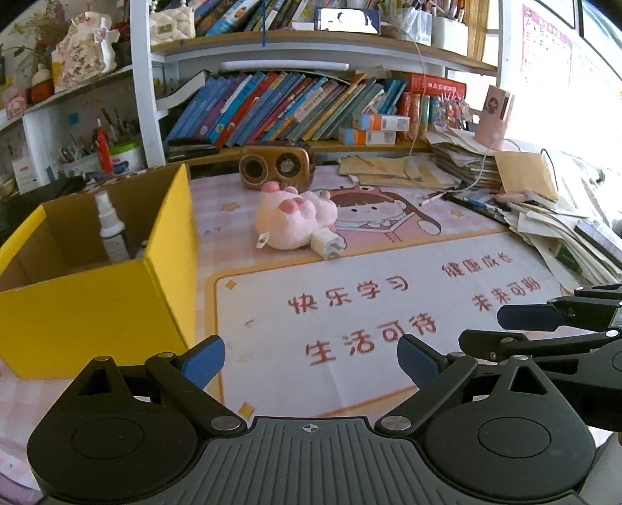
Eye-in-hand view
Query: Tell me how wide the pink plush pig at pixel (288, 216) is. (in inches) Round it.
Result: 3 inches
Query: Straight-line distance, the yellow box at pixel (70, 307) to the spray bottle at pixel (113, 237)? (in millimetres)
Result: Straight line: 146 millimetres.
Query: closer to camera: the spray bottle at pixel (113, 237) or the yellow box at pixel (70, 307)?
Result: The yellow box is the nearer one.
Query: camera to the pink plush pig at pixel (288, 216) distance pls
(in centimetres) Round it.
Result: Somewhere near 32 centimetres.
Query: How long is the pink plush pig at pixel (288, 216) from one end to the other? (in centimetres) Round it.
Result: It measures roughly 10 centimetres.
